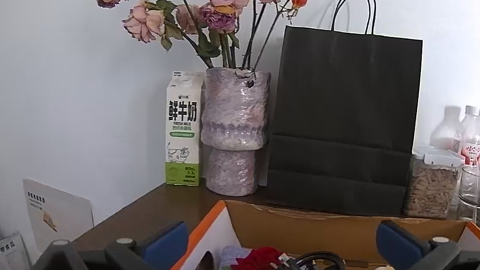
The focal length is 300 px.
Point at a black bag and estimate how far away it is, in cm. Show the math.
Location: (344, 119)
Opposite edges: (277, 91), (417, 108)
Span in the image = sqrt((417 - 277)^2 + (108 - 91)^2) = 141 px
Actual span ≈ 25.1 cm
Distance = focal length * actual span / span in the image = 300 * 25.1 / 141 = 53.4 cm
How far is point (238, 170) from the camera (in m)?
0.566
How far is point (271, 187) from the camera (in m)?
0.550
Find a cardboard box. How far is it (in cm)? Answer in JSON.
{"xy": [234, 223], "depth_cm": 36.7}
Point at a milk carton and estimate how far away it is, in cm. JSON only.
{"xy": [183, 109], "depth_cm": 56.8}
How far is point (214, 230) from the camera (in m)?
0.308
